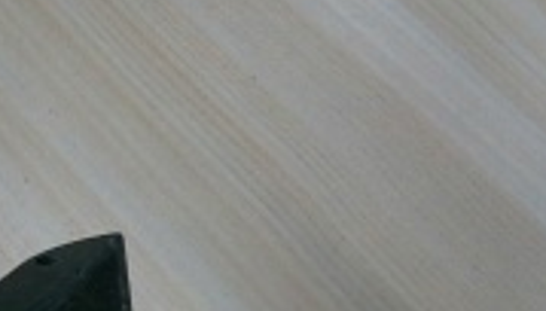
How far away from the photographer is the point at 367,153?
18.2 cm

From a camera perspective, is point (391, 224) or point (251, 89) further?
point (251, 89)

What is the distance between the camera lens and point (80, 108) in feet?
0.67

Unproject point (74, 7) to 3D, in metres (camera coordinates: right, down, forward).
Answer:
(-0.058, -0.044, 0.217)

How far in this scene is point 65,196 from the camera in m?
0.19

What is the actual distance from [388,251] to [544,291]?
0.136 ft

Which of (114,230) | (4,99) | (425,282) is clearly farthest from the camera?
(4,99)

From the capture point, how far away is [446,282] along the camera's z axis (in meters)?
0.17

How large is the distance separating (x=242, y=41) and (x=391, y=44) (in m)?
0.04

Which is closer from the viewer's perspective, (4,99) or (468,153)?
(468,153)

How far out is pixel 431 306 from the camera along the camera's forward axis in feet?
0.54

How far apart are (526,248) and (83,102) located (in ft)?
0.43

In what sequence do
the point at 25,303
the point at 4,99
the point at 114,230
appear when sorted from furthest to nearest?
the point at 4,99 → the point at 114,230 → the point at 25,303

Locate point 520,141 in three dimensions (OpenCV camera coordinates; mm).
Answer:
(68, -4, 176)

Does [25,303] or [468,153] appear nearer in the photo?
[25,303]

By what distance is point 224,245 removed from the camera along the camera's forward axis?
18.0 centimetres

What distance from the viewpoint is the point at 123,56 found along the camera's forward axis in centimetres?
20.7

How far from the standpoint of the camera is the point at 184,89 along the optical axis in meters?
0.20

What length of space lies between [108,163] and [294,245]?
58 mm

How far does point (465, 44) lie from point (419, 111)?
0.99 inches

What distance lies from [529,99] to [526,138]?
0.01 meters

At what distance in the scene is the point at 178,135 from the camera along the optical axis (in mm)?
194

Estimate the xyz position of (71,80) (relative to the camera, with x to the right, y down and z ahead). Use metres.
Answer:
(-0.057, -0.021, 0.207)
